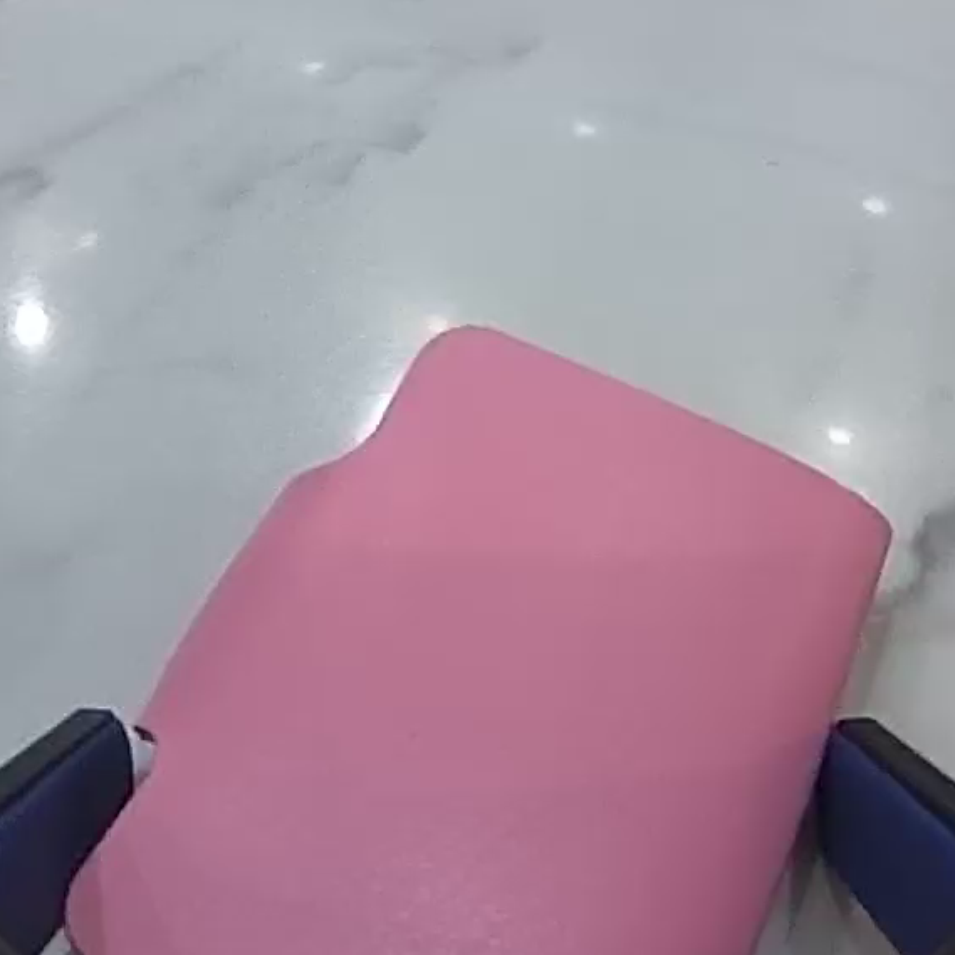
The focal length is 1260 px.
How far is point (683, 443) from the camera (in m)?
0.15
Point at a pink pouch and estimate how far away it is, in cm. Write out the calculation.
Pixel: (485, 730)
Opposite edges: (197, 619), (783, 867)
Span in the image = sqrt((783 - 197)^2 + (867 - 619)^2) = 636 px
True span ≈ 7.0 cm
Distance from the camera = focal length * true span / span in the image = 1260 * 7.0 / 636 = 13.9 cm
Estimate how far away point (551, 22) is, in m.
0.28
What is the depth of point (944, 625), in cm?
17.7
